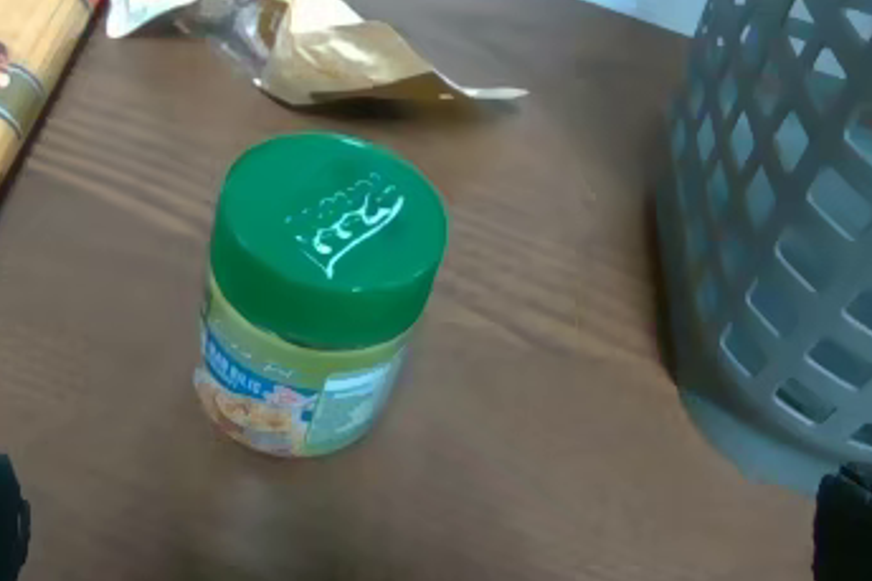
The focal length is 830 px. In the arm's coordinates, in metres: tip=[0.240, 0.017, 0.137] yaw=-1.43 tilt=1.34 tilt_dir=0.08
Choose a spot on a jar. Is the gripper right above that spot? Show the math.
Jar: pixel (325, 287)
Where the gripper would land: below the picture
Offset right in the picture ≈ -0.006 m
Offset up in the picture ≈ 0.097 m
Picture right, in the arm's axes = (cos(yaw), sin(yaw)) = (cos(-1.43), sin(-1.43)) = (0.140, -0.990)
Picture up, in the arm's axes = (-sin(yaw), cos(yaw)) = (0.990, 0.140)
Move = offset right × picture right + offset up × picture up = -0.006 × (0.140, -0.990) + 0.097 × (0.990, 0.140) = (0.095, 0.020) m
Target = tip + move = (0.240, 0.017) + (0.095, 0.020) = (0.335, 0.037) m
Length of the move = √(0.095² + 0.020²) = 0.097 m
Lined up (within 0.02 m)? 0.097 ≥ 0.02, so no
